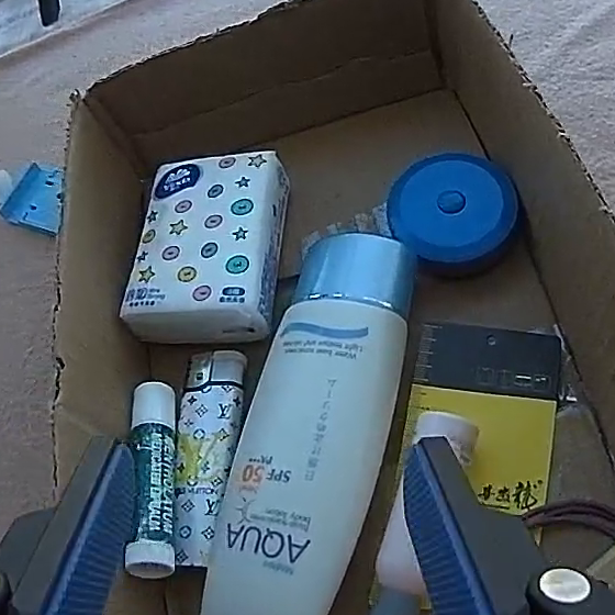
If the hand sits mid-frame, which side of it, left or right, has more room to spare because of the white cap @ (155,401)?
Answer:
right
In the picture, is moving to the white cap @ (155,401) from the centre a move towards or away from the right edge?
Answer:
away from
